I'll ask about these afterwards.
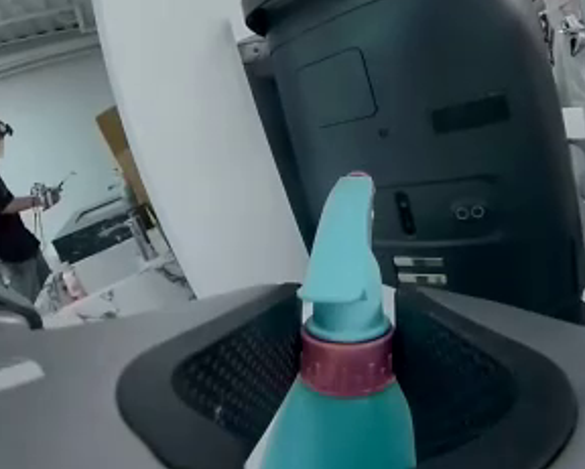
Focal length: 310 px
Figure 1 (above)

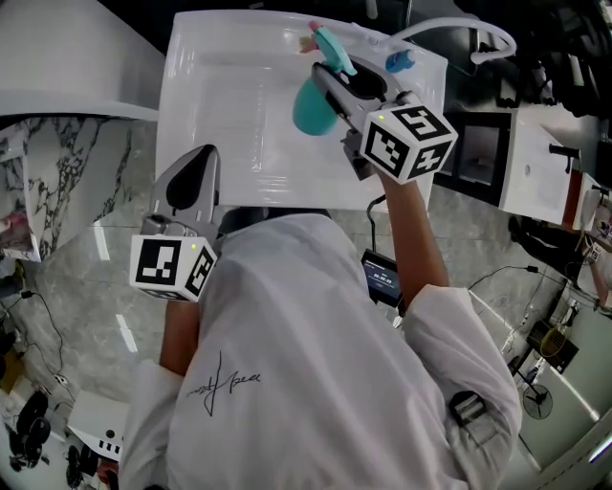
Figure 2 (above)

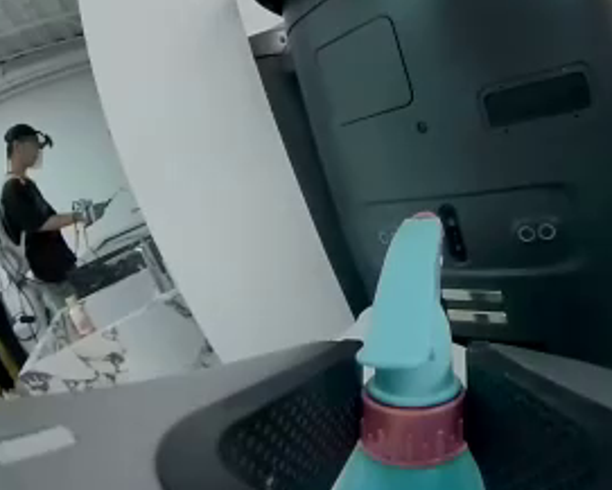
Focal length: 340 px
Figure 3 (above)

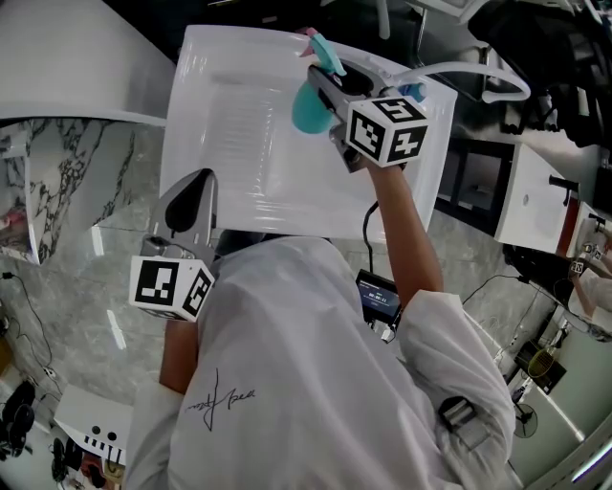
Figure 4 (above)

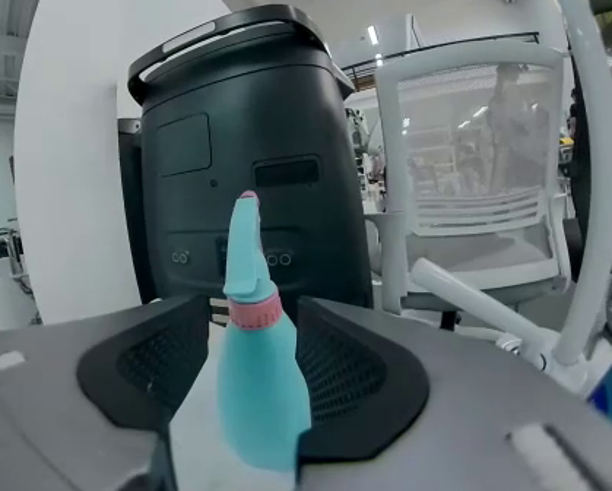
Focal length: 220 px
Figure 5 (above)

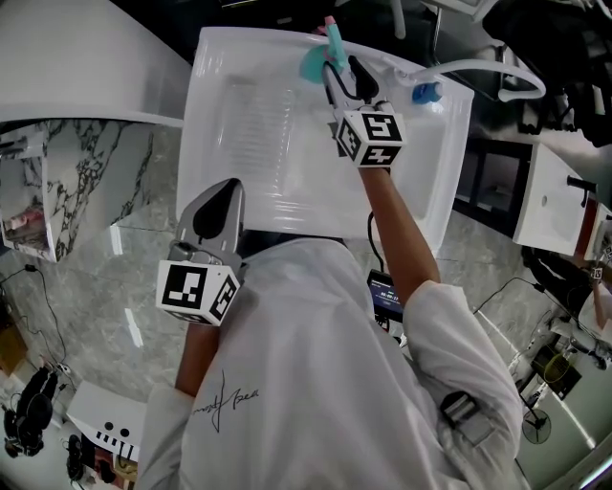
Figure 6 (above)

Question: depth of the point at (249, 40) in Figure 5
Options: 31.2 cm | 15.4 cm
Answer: 31.2 cm

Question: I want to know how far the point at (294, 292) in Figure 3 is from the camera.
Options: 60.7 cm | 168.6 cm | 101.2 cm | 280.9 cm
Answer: 60.7 cm

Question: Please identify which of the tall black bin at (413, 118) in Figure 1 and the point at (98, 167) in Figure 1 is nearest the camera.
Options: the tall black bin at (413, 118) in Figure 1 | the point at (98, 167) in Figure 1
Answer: the tall black bin at (413, 118) in Figure 1

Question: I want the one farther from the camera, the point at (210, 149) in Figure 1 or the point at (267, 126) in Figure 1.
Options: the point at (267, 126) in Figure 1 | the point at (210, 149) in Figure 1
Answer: the point at (267, 126) in Figure 1

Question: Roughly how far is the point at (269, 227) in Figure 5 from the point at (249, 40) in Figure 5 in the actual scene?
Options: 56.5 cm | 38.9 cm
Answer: 38.9 cm

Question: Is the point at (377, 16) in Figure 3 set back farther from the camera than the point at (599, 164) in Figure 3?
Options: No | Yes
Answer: Yes

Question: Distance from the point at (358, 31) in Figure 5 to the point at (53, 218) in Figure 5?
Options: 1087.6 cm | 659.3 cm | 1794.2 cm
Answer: 659.3 cm

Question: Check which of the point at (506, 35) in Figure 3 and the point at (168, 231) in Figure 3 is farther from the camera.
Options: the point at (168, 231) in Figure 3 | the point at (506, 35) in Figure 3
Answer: the point at (168, 231) in Figure 3

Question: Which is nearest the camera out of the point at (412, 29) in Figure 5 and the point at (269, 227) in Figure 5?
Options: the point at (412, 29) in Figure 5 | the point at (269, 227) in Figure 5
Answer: the point at (269, 227) in Figure 5

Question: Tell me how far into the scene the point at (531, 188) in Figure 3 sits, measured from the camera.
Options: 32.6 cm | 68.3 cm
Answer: 32.6 cm

